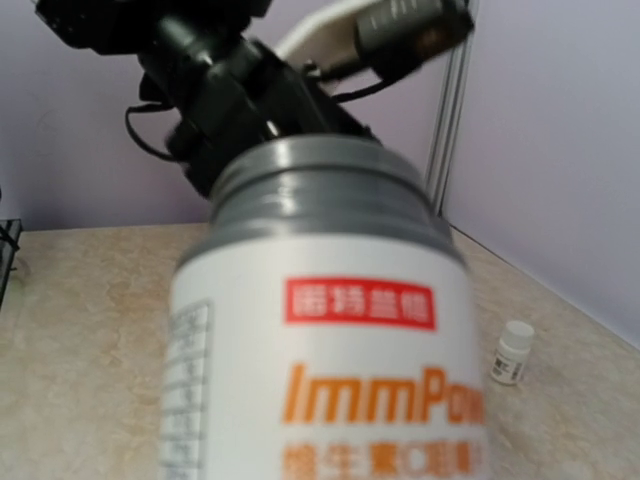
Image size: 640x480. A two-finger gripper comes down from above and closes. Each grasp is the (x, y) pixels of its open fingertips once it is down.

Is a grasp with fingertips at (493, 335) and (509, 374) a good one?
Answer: Yes

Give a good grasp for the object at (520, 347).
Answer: [[486, 345], [536, 363]]

